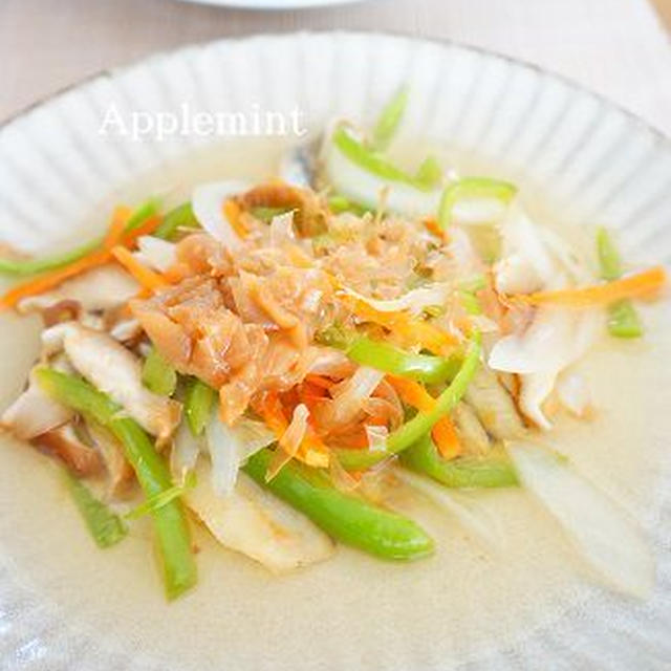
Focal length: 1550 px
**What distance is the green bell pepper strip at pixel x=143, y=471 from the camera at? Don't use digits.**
Thirty-seven centimetres.

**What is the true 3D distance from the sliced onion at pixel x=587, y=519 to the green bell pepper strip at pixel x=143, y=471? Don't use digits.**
Eleven centimetres.

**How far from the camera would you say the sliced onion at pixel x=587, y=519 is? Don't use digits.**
Thirty-seven centimetres.

